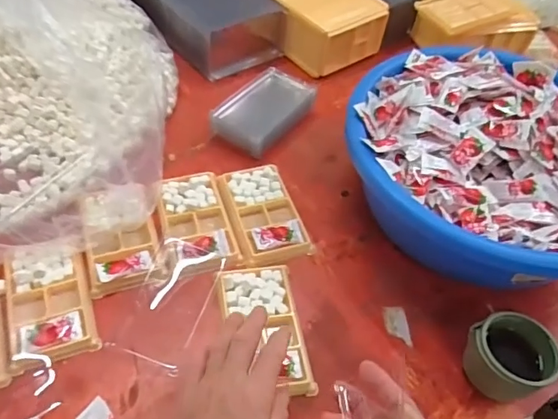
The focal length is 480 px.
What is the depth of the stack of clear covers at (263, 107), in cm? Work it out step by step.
Edges: (227, 141), (297, 79)
True size ≈ 12.8 cm
Apparent size = √((297 - 227)² + (141 - 79)²) = 94 px
Distance from the camera = focal length · true size / apparent size = 480 · 12.8 / 94 = 65.4 cm
